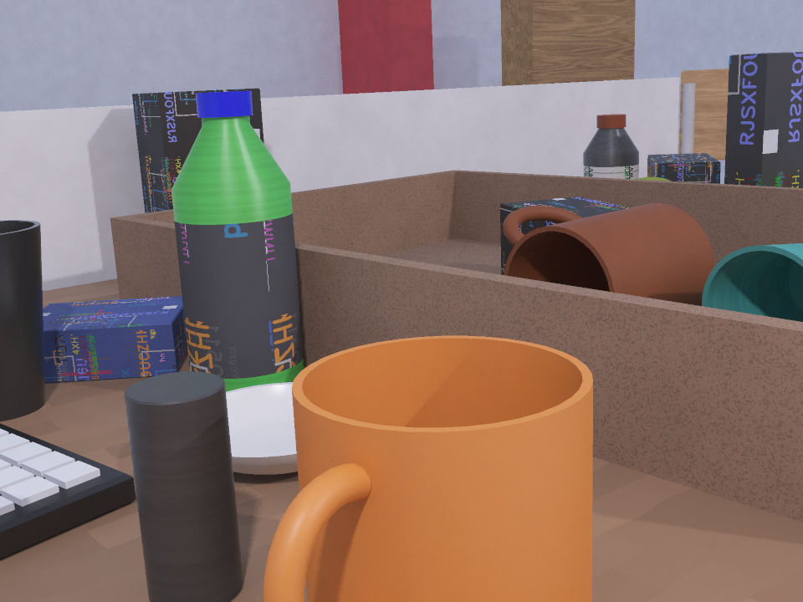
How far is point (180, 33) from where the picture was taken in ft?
12.03

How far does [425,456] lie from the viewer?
234mm

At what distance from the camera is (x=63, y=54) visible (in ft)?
11.55

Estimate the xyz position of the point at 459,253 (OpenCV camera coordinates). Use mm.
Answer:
(57, -47, 899)

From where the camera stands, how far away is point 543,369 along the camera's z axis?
0.30 metres

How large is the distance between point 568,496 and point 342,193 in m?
0.65

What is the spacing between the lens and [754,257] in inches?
20.57

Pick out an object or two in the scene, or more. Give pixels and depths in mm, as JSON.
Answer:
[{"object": "bottle", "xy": [237, 251], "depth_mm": 486}, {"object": "cylinder", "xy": [185, 487], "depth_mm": 293}]

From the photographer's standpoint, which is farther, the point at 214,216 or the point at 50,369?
the point at 50,369

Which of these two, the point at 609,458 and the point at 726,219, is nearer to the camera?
the point at 609,458

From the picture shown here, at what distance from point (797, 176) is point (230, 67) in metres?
3.25

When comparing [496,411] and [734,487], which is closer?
[496,411]

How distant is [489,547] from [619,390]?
0.17m

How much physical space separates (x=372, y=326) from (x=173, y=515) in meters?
0.23

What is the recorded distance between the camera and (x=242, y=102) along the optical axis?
49.0 centimetres

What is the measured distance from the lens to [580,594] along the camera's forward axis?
265 mm

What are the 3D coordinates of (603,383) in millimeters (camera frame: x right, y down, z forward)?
(89, 36, 403)

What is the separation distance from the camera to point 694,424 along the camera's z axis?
373 mm
